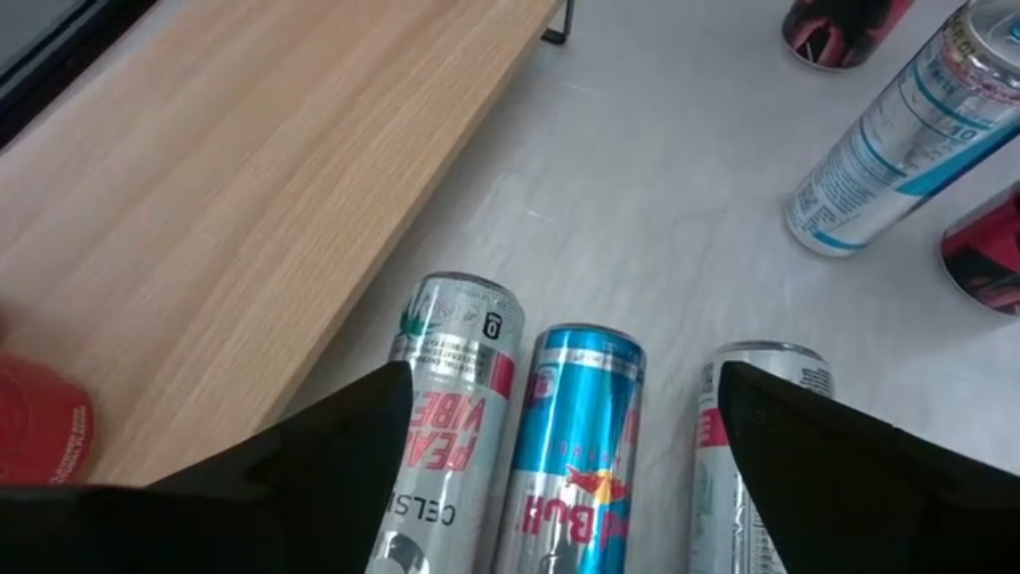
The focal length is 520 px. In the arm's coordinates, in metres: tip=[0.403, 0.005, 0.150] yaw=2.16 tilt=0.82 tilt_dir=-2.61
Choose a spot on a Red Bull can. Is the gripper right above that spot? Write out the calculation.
Red Bull can: at (564, 525)
Where the gripper would land: (525, 463)
Error right in the image ≈ 0.014 m
Error up in the image ≈ -0.022 m
Image right, in the arm's axes = (cos(yaw), sin(yaw)) = (cos(2.16), sin(2.16)) = (-0.556, 0.831)
Image up, in the arm's axes = (-sin(yaw), cos(yaw)) = (-0.831, -0.556)
Move = error right × image right + error up × image up = 0.014 × (-0.556, 0.831) + (-0.022) × (-0.831, -0.556) = (0.010, 0.024) m
New position = tip + move = (0.403, 0.005) + (0.010, 0.024) = (0.413, 0.029) m
Distance to move = √(0.010² + 0.024²) = 0.026 m
Lined up (within 0.02 m)? 0.026 ≥ 0.02, so no
